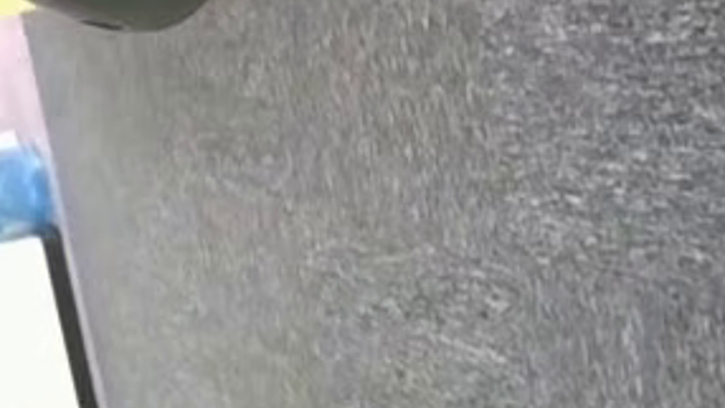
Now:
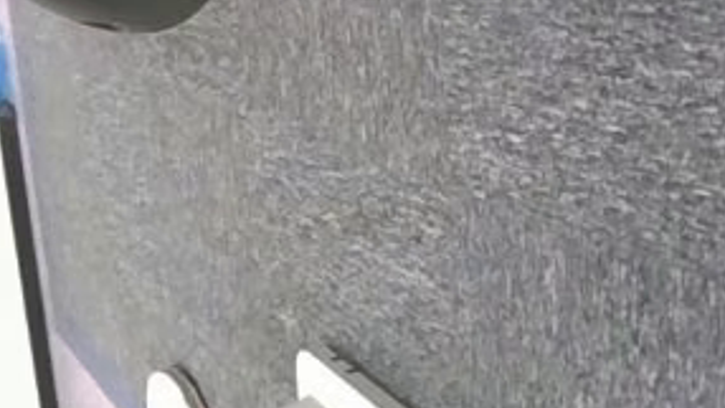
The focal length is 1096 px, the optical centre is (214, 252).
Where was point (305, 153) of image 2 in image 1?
[358, 241]
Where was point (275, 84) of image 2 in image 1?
[320, 175]
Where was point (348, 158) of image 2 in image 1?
[402, 241]
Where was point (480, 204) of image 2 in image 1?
[545, 270]
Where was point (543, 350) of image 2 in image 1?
out of view
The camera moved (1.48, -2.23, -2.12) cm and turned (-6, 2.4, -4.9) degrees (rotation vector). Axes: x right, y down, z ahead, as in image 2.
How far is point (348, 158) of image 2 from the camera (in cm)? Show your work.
In image 1: (402, 241)
Lens distortion: small
With the camera's turn undone = (402, 241) rotated by (6, -2.4, 4.9) degrees = (361, 140)
Shift in y = 140 - 158 = -18 px
Pixels from centre = 140 - 252 = -112 px
Depth = (focal length * move down - pixels from centre * move ahead) / shift = (1096 * (-2.23) - (-112) * (-2.12)) / (-18) = (-2444.08 - 237.44) / (-18) = -2681.52 / (-18) = 149.0 cm
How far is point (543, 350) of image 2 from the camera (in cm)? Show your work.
In image 1: out of view, so can't triangulate
Estimated depth: about 116.1 cm
